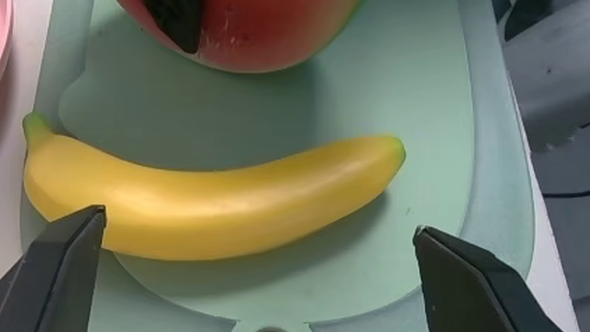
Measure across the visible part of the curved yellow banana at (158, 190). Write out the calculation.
True size ≈ 12.5 cm
Edges: (24, 182), (365, 203)
Size in pixels = sqrt((365 - 24)^2 + (203 - 182)^2) = 342 px
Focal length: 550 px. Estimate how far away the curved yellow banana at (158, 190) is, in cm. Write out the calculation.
Distance = focal length * true size / size in pixels = 550 * 12.5 / 342 = 20.1 cm
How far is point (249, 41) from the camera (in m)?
0.21
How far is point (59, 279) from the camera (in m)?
0.09
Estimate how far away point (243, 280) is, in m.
0.21
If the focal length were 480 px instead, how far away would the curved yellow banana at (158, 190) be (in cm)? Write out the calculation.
Distance = focal length * true size / size in pixels = 480 * 12.5 / 342 = 17.5 cm
